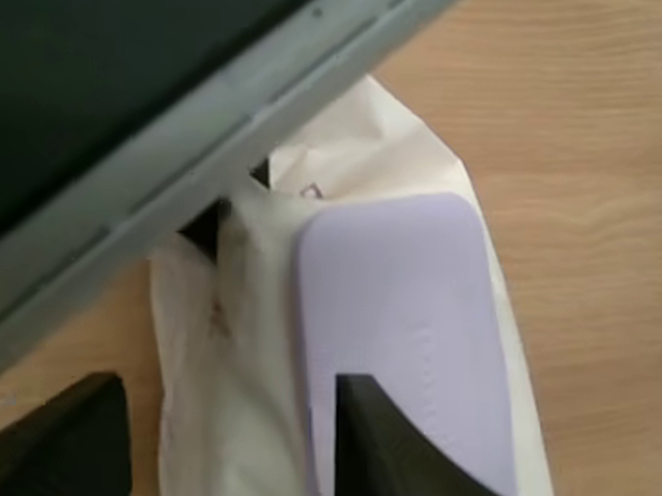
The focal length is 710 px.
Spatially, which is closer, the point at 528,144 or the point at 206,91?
the point at 206,91

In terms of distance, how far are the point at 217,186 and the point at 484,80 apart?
267mm

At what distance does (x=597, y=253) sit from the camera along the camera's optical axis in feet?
1.078

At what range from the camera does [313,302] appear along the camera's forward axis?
0.183 meters

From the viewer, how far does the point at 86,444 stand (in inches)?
4.14

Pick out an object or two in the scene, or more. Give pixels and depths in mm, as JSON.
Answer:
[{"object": "lid", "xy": [408, 300], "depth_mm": 195}]

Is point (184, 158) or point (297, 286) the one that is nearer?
point (184, 158)

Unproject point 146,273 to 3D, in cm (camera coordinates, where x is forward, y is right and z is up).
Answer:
(24.7, -6.5, -0.9)

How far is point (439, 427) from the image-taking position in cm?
19.3

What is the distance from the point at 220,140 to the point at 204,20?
13mm

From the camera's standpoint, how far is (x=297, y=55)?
0.068m

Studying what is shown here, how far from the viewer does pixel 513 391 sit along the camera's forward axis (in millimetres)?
211

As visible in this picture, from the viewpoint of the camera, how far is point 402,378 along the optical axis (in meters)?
0.191

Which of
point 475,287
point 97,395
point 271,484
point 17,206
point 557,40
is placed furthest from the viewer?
point 557,40

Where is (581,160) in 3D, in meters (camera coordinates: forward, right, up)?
(0.334, 0.118, 0.042)

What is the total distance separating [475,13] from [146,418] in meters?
0.228

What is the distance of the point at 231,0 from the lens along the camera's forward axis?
6.1cm

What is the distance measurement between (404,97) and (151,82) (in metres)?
0.252
